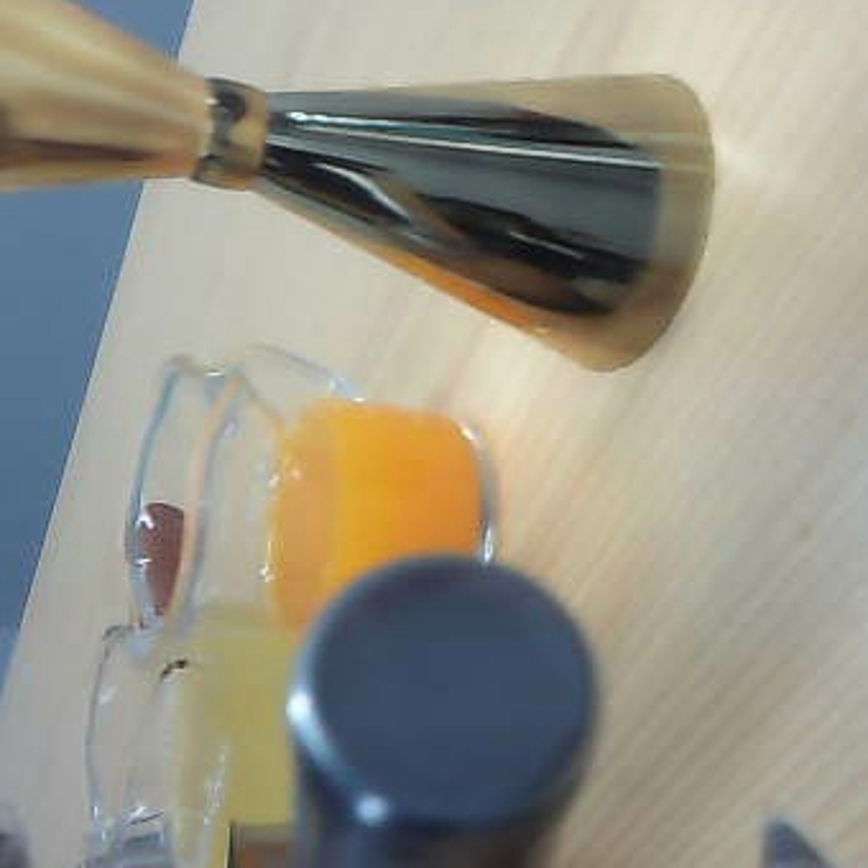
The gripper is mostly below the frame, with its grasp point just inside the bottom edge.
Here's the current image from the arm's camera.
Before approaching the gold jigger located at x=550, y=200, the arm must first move 1.4 cm right and 1.3 cm up.
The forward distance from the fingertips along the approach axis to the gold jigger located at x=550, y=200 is 10.7 cm.
